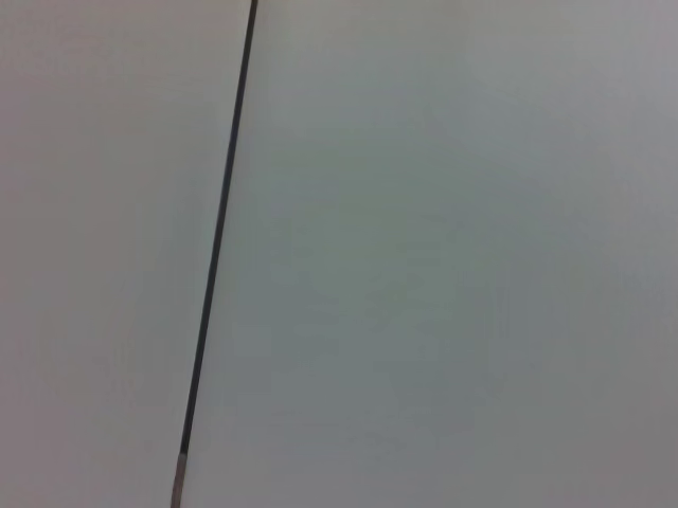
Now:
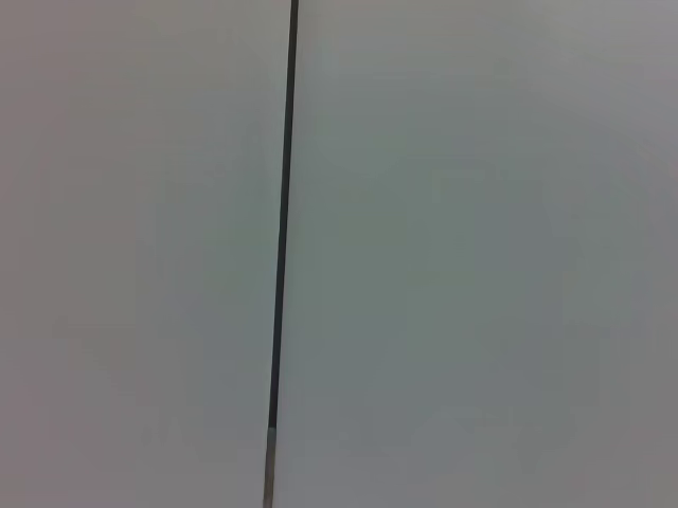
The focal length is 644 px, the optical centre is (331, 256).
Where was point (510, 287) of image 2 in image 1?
[425, 334]
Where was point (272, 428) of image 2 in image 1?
[183, 453]
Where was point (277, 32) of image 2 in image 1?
[229, 79]
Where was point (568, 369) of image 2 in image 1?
[472, 415]
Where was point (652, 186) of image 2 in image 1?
[561, 252]
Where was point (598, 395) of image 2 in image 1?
[498, 442]
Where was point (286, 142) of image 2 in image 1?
[228, 181]
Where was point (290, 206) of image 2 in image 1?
[226, 241]
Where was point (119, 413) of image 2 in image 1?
[36, 427]
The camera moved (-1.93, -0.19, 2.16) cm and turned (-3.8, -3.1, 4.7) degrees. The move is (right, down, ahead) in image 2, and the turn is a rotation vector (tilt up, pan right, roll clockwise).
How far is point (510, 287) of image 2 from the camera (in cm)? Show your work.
Match in image 1: (425, 334)
Lens distortion: small
With the camera's turn undone = (425, 334) rotated by (3.8, 3.1, -4.7) degrees = (465, 282)
Parallax in x = 465 - 510 = -45 px
Pixels from centre = 465 - 331 = 134 px
Depth = (focal length · move right - pixels from centre · move ahead) / parallax = (644 · (-1.93) - 134 · 2.16) / (-45) = (-1242.92 - 289.44) / (-45) = -1532.36 / (-45) = 34.1 cm
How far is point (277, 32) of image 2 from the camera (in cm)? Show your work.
Match in image 1: (229, 79)
Lens distortion: small
With the camera's turn undone = (229, 79) rotated by (3.8, 3.1, -4.7) degrees = (247, 41)
Parallax in x = 247 - 277 = -30 px
Pixels from centre = 247 - 331 = -84 px
Depth = (focal length · move right - pixels from centre · move ahead) / parallax = (644 · (-1.93) - (-84) · 2.16) / (-30) = (-1242.92 - (-181.44)) / (-30) = -1061.48 / (-30) = 35.4 cm
